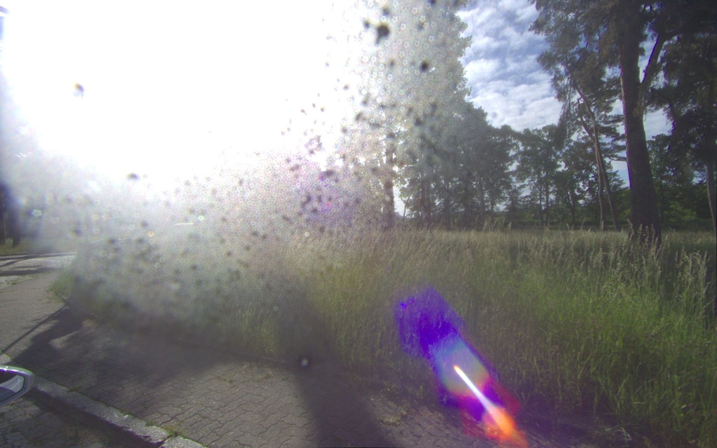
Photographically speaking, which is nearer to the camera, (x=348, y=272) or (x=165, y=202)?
(x=348, y=272)

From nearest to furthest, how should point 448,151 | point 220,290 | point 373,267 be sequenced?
point 373,267 < point 220,290 < point 448,151

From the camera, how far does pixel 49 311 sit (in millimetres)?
6641

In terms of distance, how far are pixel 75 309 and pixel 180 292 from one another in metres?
2.53

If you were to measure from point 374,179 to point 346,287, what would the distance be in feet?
50.6

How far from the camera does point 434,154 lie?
1840 cm

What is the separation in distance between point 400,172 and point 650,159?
13.2 m

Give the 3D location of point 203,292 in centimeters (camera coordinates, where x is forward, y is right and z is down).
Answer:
(573, -243, 93)

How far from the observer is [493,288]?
4235mm

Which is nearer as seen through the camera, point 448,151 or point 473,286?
point 473,286

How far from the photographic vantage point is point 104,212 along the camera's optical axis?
5515 cm

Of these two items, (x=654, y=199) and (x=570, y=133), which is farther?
(x=654, y=199)

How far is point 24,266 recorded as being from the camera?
1657 cm

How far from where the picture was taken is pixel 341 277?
464cm

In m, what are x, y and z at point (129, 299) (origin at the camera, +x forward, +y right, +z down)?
(5.74, -3.60, 1.03)

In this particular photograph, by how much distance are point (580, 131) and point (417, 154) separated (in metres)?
11.8

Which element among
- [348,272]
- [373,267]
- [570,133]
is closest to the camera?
[373,267]

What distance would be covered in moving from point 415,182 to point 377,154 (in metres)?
3.03

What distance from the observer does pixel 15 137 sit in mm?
23747

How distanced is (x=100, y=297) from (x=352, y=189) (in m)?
14.6

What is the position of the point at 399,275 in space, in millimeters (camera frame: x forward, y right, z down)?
(4327, 479, 506)

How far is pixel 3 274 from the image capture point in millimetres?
14116

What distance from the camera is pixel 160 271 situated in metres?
6.60
